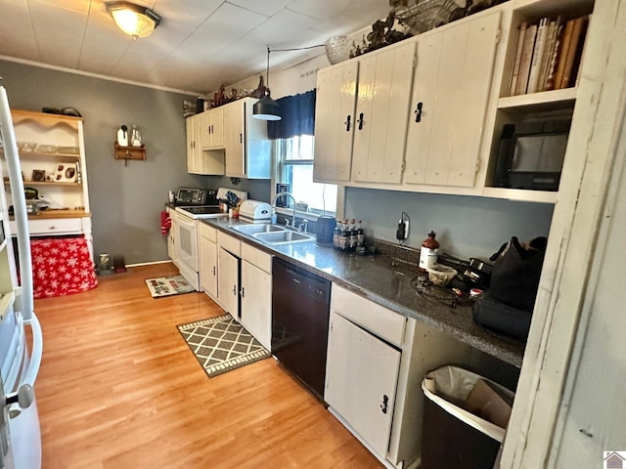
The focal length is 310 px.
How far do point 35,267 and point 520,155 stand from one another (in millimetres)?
4288

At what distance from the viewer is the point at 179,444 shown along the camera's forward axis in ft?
5.34

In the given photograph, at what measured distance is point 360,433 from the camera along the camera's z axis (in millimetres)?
1619

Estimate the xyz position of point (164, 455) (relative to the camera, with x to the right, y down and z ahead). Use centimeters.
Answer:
(-74, 110, 156)

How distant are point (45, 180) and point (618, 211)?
471 centimetres

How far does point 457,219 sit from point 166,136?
3998 millimetres

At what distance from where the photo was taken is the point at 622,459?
457 mm

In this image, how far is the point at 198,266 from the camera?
347 centimetres

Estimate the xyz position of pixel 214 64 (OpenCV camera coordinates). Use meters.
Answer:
(-0.99, -1.70, 3.15)

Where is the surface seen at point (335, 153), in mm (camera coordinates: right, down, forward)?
(147, -539, 2098)

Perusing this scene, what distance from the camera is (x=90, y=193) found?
155 inches

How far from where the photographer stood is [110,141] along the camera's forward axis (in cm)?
396

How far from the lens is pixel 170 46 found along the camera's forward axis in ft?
8.87

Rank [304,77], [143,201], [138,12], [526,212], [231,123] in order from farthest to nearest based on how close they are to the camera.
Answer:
[143,201] > [231,123] > [304,77] > [138,12] > [526,212]

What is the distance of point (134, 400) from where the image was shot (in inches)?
75.5

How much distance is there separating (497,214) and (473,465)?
110 centimetres

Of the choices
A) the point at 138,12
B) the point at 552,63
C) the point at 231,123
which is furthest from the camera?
the point at 231,123

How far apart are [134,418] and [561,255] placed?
2.15 m

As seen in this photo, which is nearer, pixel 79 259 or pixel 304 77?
pixel 304 77

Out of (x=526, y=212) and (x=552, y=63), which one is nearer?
(x=552, y=63)

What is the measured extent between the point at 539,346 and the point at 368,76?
170cm

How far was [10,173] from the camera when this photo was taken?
1059 millimetres
